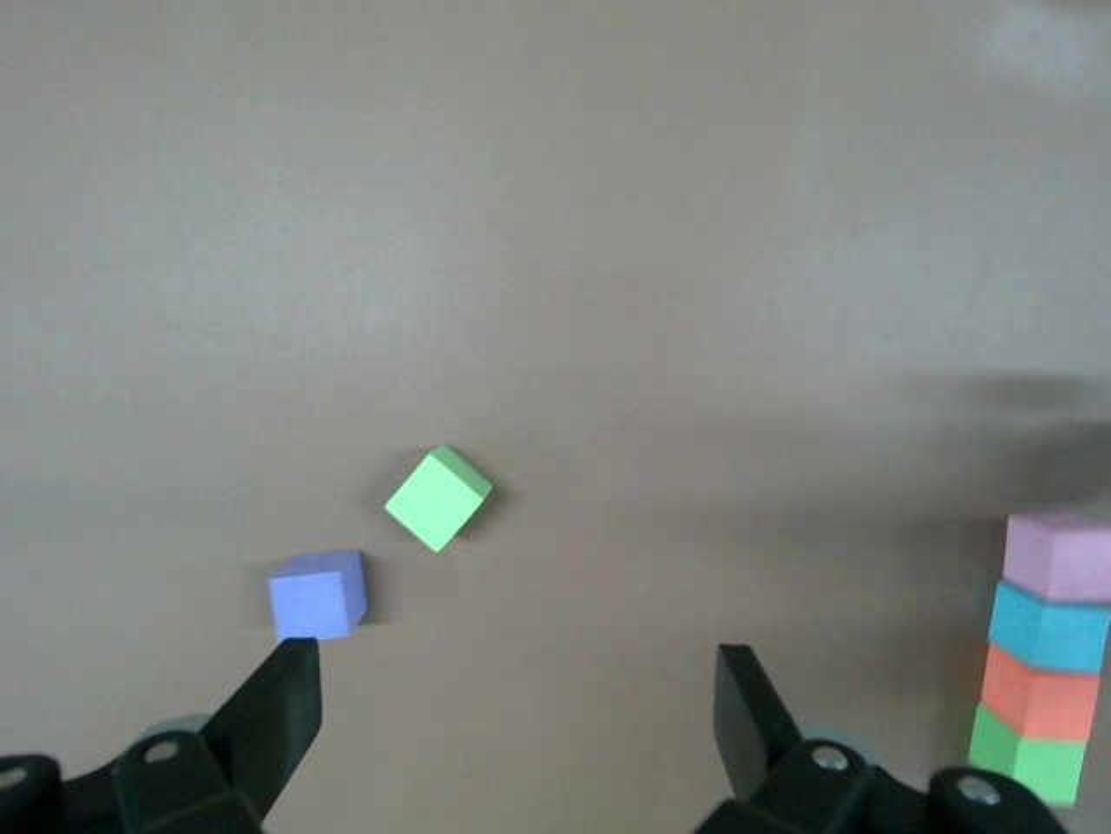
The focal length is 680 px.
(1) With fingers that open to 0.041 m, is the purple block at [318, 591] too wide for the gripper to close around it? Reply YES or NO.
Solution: YES
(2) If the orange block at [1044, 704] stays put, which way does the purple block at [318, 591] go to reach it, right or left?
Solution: right
